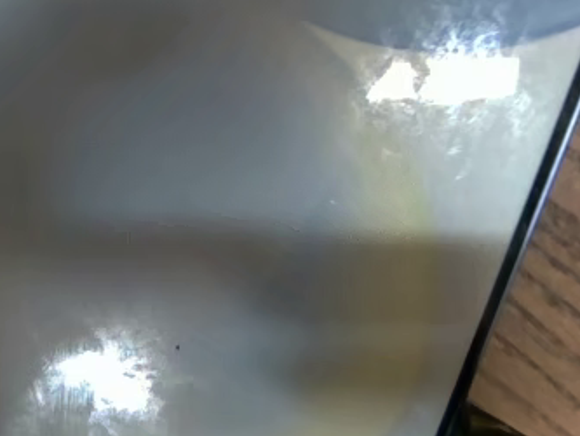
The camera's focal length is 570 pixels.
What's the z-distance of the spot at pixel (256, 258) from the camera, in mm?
Roughly 82 mm from the viewpoint.

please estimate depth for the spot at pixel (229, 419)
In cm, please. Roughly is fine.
Roughly 9 cm from the viewpoint.

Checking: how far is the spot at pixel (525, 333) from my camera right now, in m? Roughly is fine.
The camera is 0.10 m from the spot at pixel (525, 333).

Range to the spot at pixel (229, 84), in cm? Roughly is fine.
Looks like 7 cm.

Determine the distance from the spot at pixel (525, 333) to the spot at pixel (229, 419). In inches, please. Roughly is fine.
It comes to 2 in.

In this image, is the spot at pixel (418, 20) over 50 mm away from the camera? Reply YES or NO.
YES.

